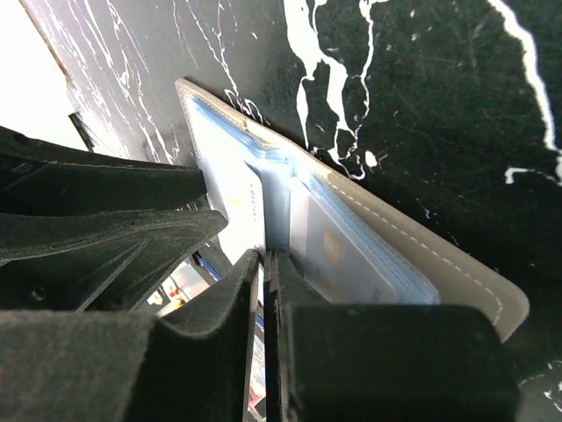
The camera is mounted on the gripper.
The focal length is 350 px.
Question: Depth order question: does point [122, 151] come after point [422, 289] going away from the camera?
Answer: yes

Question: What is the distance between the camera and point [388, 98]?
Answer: 78 millimeters

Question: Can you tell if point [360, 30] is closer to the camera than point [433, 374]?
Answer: no

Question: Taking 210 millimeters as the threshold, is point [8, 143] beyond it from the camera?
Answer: no

